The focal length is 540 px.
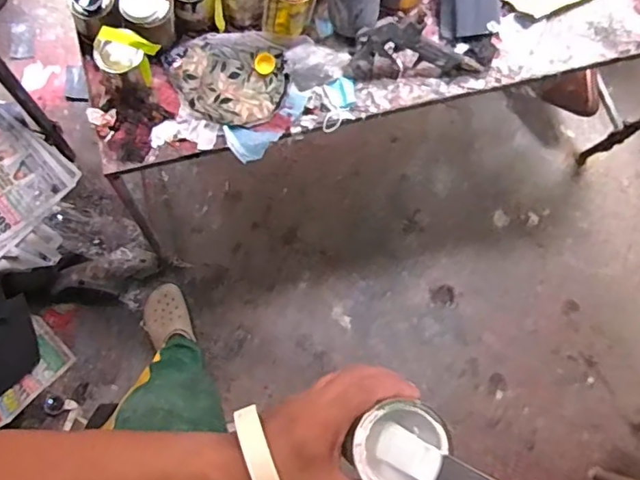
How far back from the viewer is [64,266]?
4.576 feet

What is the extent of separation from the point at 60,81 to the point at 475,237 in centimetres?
129.6

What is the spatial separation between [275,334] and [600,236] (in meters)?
0.94

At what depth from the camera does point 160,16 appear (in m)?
0.78

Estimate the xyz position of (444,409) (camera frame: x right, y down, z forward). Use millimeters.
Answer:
(310, 442, 1511)

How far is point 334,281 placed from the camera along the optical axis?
1.54 metres

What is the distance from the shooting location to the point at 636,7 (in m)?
0.98

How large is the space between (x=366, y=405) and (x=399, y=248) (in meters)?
1.20

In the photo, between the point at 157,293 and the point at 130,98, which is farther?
the point at 157,293

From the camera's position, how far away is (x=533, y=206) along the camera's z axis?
1.68 m

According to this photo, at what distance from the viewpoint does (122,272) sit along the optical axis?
4.452 ft

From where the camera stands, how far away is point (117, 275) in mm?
1362

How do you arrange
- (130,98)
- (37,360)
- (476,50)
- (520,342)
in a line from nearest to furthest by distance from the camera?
1. (130,98)
2. (476,50)
3. (37,360)
4. (520,342)

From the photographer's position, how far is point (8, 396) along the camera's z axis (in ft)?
4.13

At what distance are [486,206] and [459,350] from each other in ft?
1.35

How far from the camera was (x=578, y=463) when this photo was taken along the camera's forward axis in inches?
60.74

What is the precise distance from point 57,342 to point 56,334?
0.82 inches

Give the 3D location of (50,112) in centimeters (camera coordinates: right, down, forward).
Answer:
(-80.4, -38.2, 150.5)

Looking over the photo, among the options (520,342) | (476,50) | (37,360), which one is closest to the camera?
(476,50)

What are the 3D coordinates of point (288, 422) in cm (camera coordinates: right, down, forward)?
(-2.6, 14.0, 42.2)

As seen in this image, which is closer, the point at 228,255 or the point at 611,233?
the point at 228,255

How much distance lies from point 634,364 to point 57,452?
5.253ft

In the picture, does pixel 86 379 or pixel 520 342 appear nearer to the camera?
pixel 86 379
